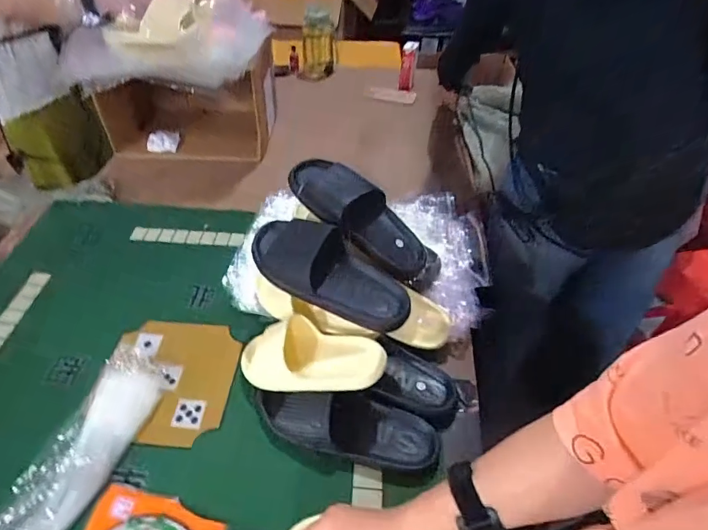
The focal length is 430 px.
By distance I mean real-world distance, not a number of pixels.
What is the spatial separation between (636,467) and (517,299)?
1.942 ft

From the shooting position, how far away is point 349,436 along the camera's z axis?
581mm

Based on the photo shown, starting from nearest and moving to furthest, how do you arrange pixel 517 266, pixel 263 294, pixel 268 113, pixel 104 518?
pixel 104 518, pixel 263 294, pixel 517 266, pixel 268 113

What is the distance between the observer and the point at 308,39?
1.336 metres

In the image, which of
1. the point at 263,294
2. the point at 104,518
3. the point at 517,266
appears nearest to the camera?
the point at 104,518

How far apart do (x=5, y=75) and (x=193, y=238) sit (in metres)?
0.690

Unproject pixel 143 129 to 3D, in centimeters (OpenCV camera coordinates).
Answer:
(-62.9, -40.3, 124.3)

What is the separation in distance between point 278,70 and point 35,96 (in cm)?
71.5

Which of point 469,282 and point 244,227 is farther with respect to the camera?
point 244,227

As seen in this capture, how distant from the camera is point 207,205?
114.1 centimetres

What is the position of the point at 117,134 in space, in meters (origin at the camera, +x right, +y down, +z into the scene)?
(-0.687, -0.379, 1.201)

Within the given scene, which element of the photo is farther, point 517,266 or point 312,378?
point 517,266

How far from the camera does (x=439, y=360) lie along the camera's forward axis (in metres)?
0.701

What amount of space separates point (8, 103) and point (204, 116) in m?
0.495

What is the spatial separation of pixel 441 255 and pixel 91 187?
2.832ft

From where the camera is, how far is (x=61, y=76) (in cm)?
104.7

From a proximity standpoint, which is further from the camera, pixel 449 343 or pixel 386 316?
pixel 449 343

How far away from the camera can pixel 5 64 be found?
1.011 metres

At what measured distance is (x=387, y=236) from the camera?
69.5 centimetres

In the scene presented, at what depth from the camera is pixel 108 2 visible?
0.928 meters

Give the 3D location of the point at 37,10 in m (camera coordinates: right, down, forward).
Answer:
(-0.706, -0.568, 0.921)

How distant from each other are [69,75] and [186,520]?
3.535 feet

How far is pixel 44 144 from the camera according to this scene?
3.772 ft
